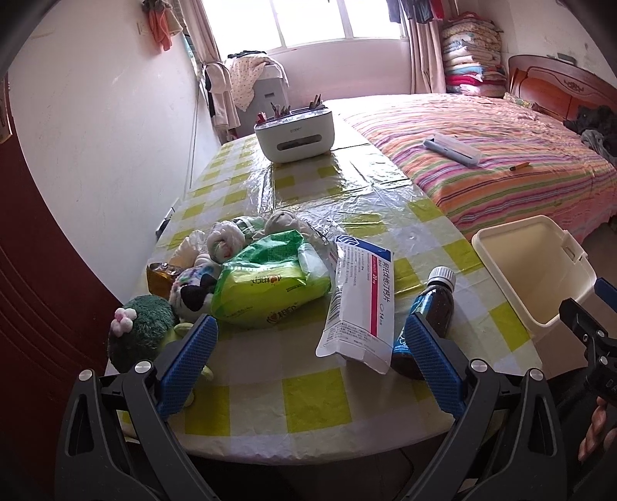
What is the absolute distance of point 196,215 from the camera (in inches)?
20.00

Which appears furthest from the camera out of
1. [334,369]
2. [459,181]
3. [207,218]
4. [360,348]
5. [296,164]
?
[296,164]

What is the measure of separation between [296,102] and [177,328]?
9.299ft

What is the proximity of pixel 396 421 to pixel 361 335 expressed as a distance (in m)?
0.090

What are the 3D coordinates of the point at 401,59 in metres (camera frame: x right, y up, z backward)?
(1.105, 2.338, -2.001)

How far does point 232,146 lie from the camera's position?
3.080ft

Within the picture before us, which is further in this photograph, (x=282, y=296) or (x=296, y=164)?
(x=296, y=164)

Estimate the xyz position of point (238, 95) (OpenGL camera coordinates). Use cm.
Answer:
(-63.4, 140.1, -171.1)

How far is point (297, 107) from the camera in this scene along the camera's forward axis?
2.407 meters

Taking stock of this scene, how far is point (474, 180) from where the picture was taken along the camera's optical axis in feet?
1.269

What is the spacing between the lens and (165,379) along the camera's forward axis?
0.209 feet

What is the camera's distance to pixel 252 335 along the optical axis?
0.824ft

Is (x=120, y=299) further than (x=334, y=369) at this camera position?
Yes

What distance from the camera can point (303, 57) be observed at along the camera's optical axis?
202.1 centimetres

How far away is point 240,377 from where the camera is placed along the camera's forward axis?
0.213 meters

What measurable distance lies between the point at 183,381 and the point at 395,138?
0.728m

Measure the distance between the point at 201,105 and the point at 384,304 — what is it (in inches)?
69.08

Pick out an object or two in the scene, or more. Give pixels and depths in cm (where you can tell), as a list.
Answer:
- tabletop [317,401]: 18.4 cm
- green plush toy [140,335]: 17.2 cm
- brown bottle [428,320]
